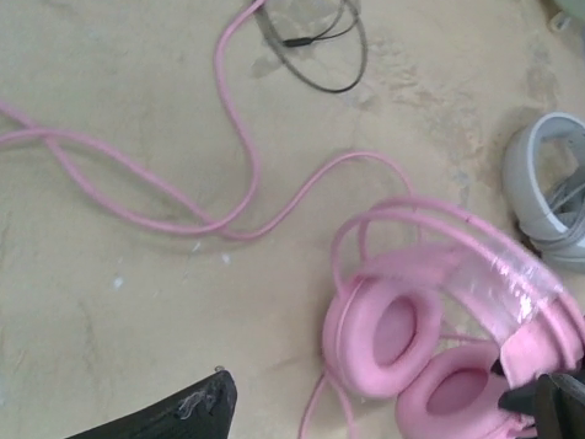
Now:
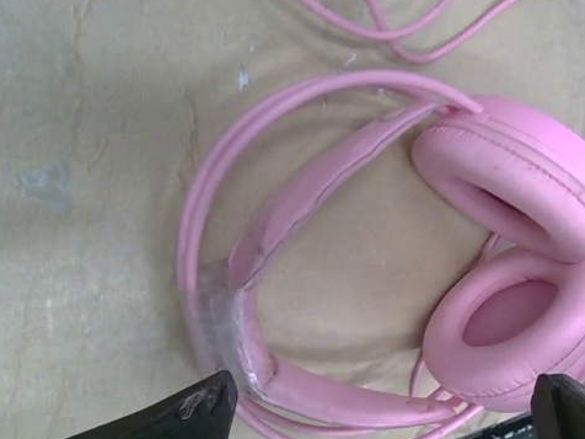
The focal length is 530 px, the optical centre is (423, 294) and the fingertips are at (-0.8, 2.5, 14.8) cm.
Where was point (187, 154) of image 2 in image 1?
[86, 342]
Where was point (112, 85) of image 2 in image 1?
[24, 312]
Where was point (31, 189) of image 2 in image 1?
out of view
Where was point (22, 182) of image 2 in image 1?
out of view
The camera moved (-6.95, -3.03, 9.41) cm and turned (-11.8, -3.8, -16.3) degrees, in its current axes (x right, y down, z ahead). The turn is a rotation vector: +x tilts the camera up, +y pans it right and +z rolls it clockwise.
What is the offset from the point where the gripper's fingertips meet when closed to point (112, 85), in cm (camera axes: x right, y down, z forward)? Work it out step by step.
In image 1: (24, 312)
Lens distortion: too large to triangulate
Depth by eye ~ 19.2 cm
Right of the camera ~ -11.4 cm
Down from the camera ~ -7.7 cm
From the fingertips = (right, down, depth) - fingertips = (-11.4, -7.7, 19.2) - (-0.8, 2.5, 14.8) = (-10.6, -10.2, 4.4) cm
Between the fingers? no
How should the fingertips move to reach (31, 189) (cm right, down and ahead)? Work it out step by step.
In image 1: out of view, so can't triangulate
Depth by eye ~ 18.5 cm
Right of the camera ~ -13.9 cm
Down from the camera ~ -3.7 cm
From the fingertips = (right, down, depth) - fingertips = (-13.9, -3.7, 18.5) - (-0.8, 2.5, 14.8) = (-13.1, -6.2, 3.7) cm
Between the fingers? no
